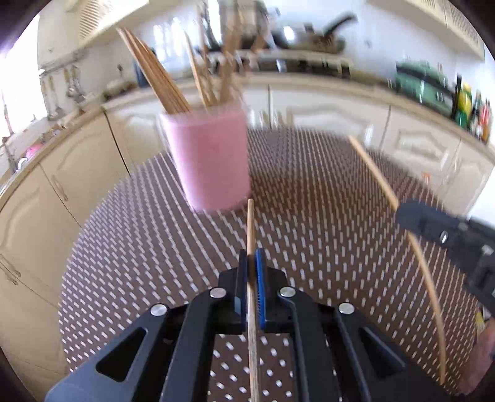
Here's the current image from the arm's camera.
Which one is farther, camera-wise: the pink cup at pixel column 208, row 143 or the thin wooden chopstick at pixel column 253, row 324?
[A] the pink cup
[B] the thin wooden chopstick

A

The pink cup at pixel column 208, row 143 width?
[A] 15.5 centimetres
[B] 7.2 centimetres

B

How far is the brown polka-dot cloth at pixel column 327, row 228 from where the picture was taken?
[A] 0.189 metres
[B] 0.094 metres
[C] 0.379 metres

A

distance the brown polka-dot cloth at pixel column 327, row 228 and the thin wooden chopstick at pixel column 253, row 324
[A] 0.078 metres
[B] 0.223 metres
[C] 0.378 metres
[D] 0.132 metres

D

